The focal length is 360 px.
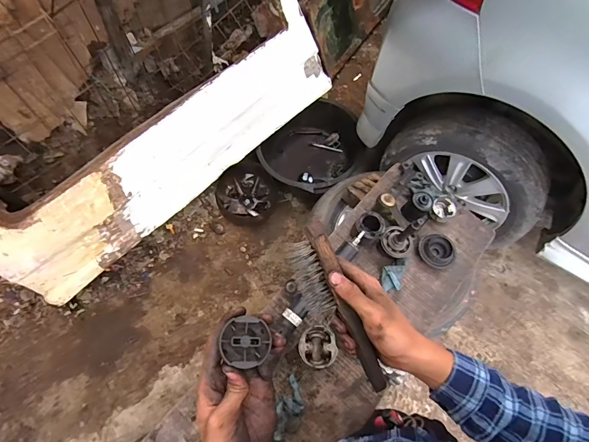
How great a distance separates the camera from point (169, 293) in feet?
4.46

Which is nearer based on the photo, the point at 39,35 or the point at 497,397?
the point at 497,397

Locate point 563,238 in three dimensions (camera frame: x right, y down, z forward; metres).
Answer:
(0.860, 0.056, 1.160)

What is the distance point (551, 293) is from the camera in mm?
1509

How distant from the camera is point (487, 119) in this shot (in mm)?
1163

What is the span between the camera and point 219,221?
4.845 feet

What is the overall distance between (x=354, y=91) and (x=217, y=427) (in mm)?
1748

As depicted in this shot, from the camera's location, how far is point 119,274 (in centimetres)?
135.3

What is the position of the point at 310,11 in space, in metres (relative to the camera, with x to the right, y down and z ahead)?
(0.065, -0.881, 1.527)

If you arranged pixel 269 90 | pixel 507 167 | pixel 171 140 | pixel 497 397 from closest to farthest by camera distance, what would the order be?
pixel 497 397
pixel 507 167
pixel 171 140
pixel 269 90

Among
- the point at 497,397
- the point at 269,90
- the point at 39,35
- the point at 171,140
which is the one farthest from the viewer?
the point at 269,90

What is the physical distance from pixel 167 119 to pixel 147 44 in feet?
1.08

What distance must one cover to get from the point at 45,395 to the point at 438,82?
158.9 centimetres

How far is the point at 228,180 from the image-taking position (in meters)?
1.51

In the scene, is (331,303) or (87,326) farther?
(87,326)

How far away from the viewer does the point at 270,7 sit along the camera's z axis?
1.36 m

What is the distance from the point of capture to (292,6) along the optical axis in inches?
53.25

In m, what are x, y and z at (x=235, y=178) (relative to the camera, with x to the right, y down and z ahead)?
(-0.248, -0.179, 1.519)

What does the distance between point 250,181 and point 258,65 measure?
0.45 meters

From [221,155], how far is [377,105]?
59.6cm

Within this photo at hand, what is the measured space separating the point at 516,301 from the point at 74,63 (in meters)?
1.80

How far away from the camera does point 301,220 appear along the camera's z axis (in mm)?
1523
